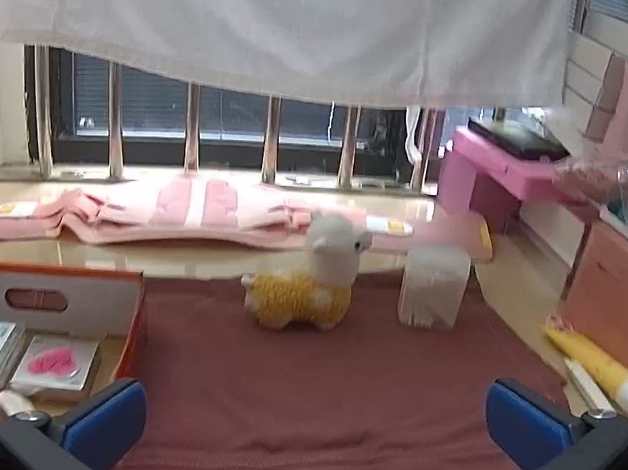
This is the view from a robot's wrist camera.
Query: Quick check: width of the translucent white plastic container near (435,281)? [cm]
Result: 6.6 cm
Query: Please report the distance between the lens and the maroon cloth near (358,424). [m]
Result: 0.424 m
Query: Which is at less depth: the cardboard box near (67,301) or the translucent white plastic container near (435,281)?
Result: the cardboard box
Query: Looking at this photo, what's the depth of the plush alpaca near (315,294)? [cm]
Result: 52.6 cm
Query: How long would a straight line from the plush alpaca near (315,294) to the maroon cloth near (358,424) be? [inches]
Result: 5.8 in
